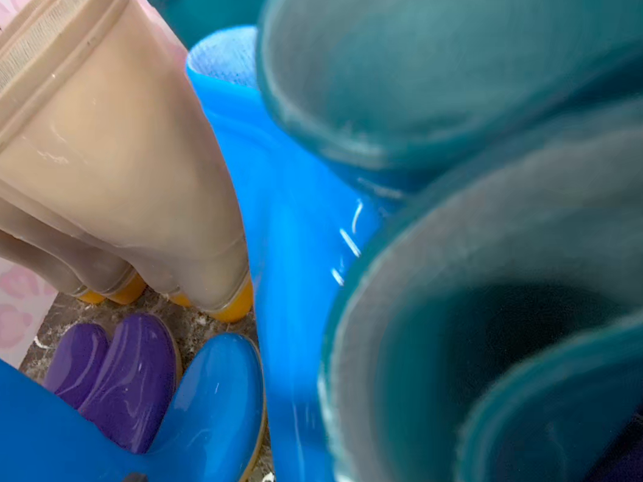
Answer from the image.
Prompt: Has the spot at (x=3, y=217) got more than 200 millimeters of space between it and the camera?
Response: yes

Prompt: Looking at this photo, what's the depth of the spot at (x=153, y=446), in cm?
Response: 32.3 centimeters

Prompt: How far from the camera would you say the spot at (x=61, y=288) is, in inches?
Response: 18.7 inches

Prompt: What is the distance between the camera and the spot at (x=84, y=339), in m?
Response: 0.426 meters

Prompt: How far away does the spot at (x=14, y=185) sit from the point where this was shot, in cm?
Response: 23.6 centimeters

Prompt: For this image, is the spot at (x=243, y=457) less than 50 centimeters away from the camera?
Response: yes

